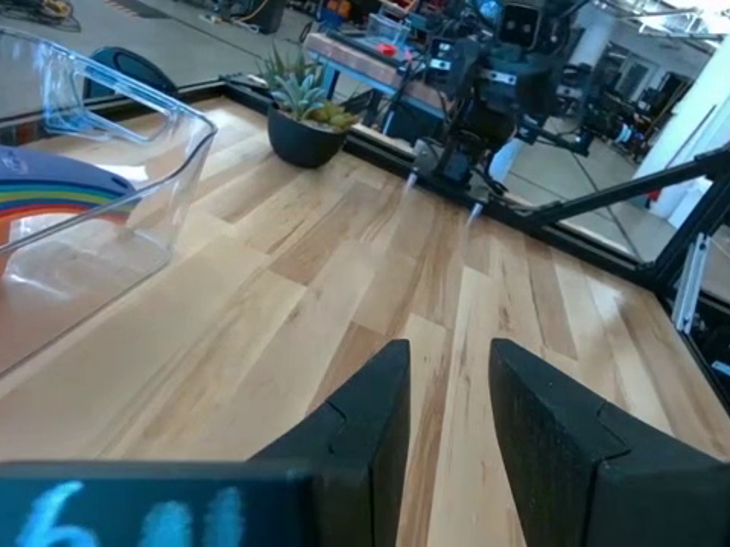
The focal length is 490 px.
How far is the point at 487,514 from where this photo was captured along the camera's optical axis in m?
0.29

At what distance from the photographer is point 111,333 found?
31.0 centimetres

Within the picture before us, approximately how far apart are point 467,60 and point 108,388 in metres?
0.47

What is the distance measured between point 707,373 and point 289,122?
0.58 metres

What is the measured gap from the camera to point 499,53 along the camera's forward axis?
1.785 feet

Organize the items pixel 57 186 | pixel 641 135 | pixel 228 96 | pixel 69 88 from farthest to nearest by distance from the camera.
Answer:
pixel 641 135 > pixel 228 96 > pixel 69 88 > pixel 57 186

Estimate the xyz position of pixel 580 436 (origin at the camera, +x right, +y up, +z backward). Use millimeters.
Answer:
(29, -22, -62)

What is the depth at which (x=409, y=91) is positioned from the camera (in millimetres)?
1804

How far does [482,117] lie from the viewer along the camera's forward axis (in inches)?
26.41

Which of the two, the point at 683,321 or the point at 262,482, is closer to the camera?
the point at 262,482

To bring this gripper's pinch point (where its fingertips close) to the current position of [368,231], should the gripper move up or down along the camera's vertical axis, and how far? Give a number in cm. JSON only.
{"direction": "up", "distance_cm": 6.7}

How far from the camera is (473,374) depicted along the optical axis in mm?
397

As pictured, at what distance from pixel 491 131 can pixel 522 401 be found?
2.146ft

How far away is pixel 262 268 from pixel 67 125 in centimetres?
25.4

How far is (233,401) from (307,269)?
17.0 cm

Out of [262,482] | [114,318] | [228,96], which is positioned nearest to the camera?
[262,482]

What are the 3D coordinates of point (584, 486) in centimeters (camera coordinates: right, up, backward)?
(2.8, -2.8, -6.1)

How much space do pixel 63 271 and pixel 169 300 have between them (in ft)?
0.22

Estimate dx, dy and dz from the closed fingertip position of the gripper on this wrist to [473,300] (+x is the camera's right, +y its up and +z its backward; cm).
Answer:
(9.4, -0.8, -39.8)

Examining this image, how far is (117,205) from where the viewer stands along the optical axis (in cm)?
30.8

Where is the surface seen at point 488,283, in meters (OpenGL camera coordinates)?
(0.142, -0.011, -0.551)

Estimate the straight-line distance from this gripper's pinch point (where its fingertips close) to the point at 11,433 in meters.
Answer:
0.23

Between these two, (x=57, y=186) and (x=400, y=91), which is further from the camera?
(x=400, y=91)

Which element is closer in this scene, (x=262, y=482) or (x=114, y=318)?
(x=262, y=482)

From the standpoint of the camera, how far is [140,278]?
1.181 ft

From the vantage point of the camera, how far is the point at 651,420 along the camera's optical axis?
43.2cm

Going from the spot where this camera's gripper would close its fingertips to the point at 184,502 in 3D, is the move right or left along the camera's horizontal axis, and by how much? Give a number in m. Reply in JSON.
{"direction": "left", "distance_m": 0.033}
